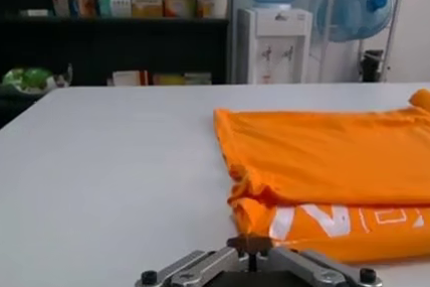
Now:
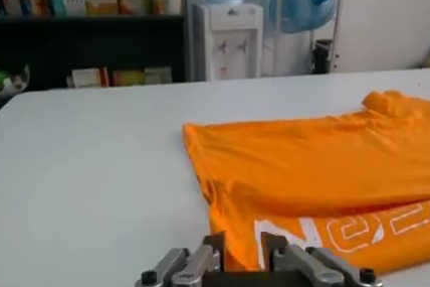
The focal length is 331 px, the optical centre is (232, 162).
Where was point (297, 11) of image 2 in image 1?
[349, 18]
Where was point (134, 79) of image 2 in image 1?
[173, 81]
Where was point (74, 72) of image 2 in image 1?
[115, 73]
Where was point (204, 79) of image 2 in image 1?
[245, 83]
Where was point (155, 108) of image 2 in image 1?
[199, 109]
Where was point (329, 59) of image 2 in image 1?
[379, 71]
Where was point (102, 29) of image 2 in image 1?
[146, 32]
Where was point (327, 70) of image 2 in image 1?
[376, 81]
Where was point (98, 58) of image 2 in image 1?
[139, 61]
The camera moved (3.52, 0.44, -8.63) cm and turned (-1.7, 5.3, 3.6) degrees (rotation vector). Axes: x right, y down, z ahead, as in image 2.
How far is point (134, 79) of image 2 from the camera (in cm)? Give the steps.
Match in image 1: (173, 81)
Lens distortion: small
Without the rotation = (173, 81) rotated by (1.7, -5.3, -3.6) degrees = (135, 74)
Parallax in y = 74 − 79 = -5 px, too small to triangulate
Depth by eye ≈ 182.6 cm
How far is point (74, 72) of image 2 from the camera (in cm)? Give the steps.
Match in image 1: (115, 73)
Lens distortion: small
Without the rotation = (115, 73) rotated by (1.7, -5.3, -3.6) degrees = (72, 68)
Parallax in y = 68 − 72 = -4 px, too small to triangulate
Depth by eye ≈ 173.2 cm
